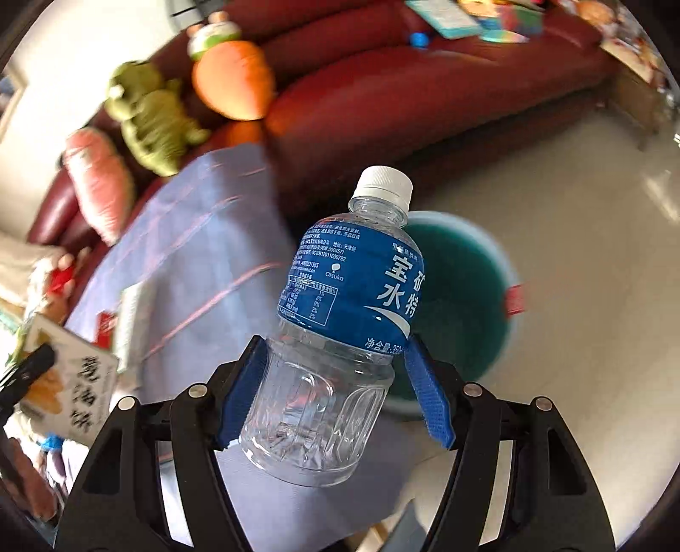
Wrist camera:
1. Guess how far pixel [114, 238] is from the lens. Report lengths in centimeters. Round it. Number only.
72
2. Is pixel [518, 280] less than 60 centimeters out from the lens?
Yes
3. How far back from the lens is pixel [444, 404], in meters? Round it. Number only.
0.07
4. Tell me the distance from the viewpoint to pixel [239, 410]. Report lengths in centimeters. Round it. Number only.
8
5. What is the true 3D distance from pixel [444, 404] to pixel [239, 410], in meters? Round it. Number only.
0.07
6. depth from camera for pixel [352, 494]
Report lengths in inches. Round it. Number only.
6
